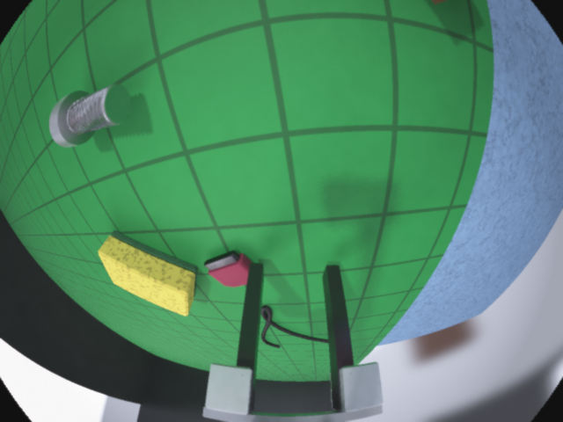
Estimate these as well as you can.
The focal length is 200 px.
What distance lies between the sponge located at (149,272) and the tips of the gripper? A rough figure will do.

11 centimeters

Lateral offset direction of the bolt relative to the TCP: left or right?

Left

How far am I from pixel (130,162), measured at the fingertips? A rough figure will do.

13 centimeters

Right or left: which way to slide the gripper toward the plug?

Left

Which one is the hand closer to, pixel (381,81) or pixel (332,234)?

Pixel (332,234)

